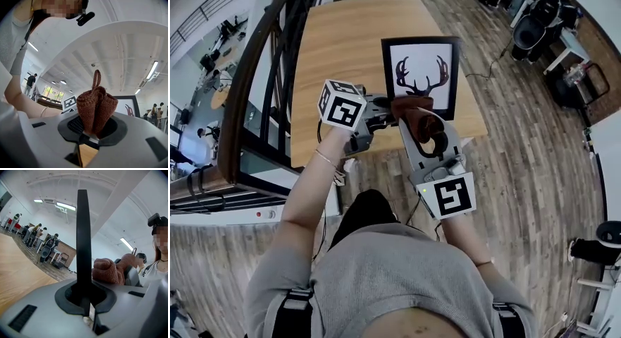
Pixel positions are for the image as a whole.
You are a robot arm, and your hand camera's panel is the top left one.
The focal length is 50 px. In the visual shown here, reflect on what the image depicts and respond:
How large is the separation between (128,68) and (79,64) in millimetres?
3479

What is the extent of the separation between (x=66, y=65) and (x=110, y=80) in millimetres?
4297

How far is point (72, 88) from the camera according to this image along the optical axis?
342.41 inches

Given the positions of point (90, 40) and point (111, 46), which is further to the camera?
point (111, 46)

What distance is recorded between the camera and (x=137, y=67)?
183.0cm

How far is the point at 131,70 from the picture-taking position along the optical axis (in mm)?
2183

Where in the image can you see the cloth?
(97, 106)

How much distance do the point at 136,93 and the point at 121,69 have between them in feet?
10.69

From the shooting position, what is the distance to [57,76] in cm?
655.5

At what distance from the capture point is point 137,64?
5.478 ft

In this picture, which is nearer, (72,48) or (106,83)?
(72,48)

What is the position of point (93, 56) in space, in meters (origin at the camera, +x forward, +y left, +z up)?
(2.640, -0.501, 1.642)

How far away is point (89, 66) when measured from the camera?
3601mm

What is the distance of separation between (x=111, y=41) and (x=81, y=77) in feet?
14.14

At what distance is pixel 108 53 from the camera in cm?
212.4

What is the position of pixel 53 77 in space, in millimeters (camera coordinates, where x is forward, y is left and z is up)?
(6972, 4500, 889)

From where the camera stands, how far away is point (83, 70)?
431.4cm
